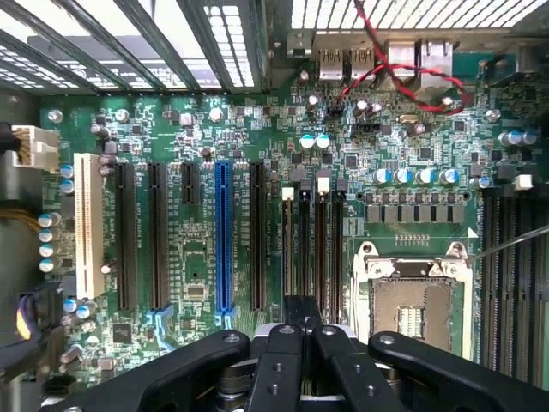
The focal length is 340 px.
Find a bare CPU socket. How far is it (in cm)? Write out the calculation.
Pixel: (412, 309)
Opposite edges: (368, 299), (471, 300)
Span in the image = sqrt((471 - 368)^2 + (300 - 299)^2) = 103 px
Actual span: about 6.6 cm
Distance from the camera = focal length * actual span / span in the image = 340 * 6.6 / 103 = 21.8 cm
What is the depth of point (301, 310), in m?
0.138
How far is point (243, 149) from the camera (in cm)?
20.9
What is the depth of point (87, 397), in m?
0.073
